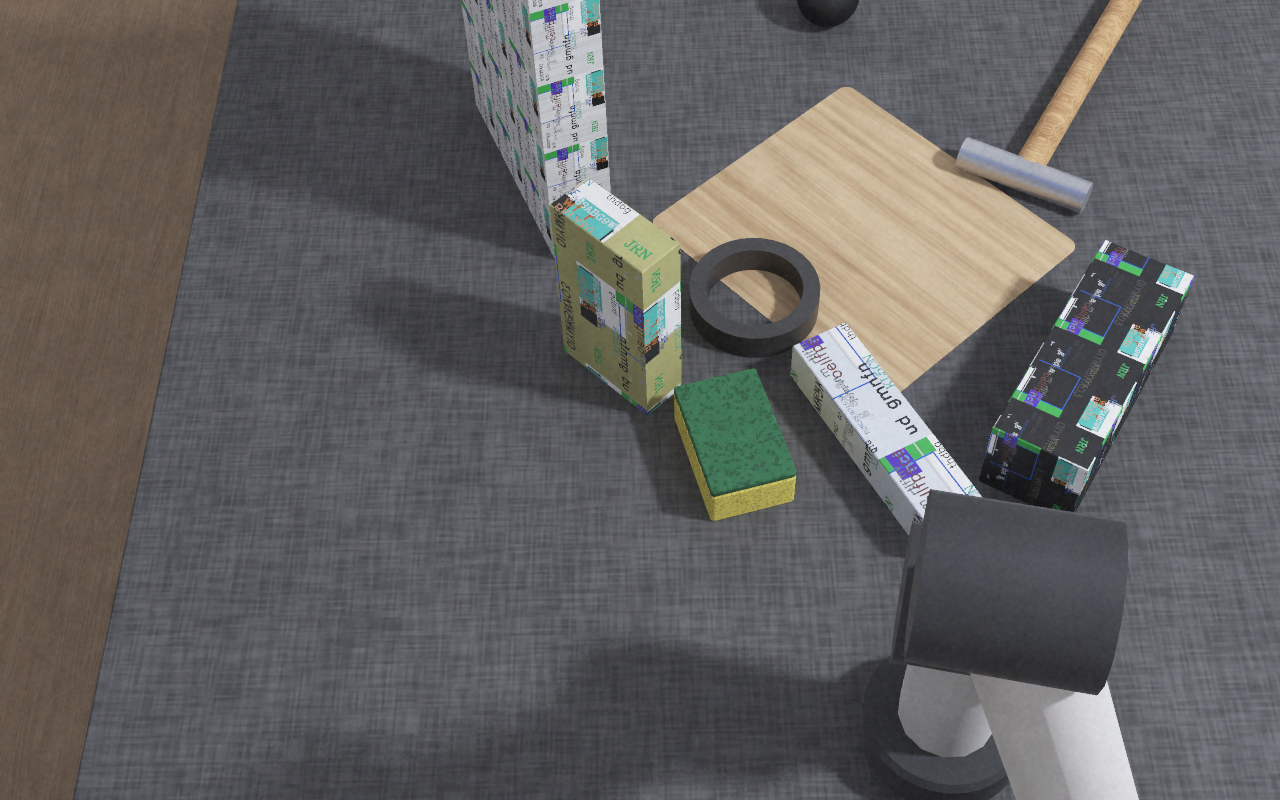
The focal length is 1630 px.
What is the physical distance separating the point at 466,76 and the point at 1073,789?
2.899 feet

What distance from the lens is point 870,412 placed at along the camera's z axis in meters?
1.183

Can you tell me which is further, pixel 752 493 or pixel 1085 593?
pixel 752 493

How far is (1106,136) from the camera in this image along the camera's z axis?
4.569 ft

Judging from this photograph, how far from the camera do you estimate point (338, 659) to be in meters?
1.121

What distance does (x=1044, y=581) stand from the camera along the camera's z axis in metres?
0.718

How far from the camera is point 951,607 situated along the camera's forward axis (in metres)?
0.723

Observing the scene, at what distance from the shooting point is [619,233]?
3.669 ft

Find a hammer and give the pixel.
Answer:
[1053,124]

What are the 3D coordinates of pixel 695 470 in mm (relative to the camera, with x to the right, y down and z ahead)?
(41, 52, 1190)

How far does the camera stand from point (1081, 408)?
1.143 metres

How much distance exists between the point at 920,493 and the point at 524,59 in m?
0.422

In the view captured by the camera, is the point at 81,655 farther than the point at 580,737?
Yes

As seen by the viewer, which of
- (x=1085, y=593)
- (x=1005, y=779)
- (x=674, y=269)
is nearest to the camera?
(x=1085, y=593)

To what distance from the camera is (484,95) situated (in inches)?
54.34

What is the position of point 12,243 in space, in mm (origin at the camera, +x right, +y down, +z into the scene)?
(-924, -230, 2396)

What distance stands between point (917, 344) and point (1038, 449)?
17.1 centimetres

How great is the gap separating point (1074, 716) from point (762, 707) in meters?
0.342
